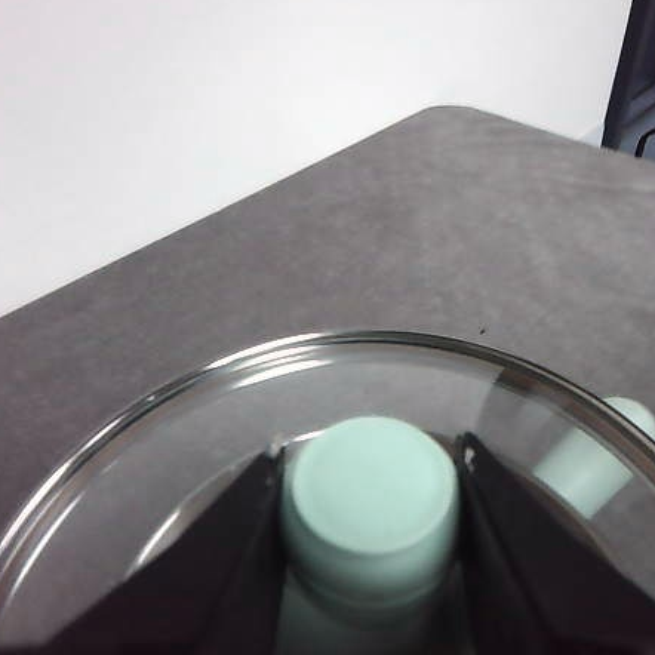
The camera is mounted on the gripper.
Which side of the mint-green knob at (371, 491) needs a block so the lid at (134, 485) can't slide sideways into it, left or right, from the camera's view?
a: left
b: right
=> a
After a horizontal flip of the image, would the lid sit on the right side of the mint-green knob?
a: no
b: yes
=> b
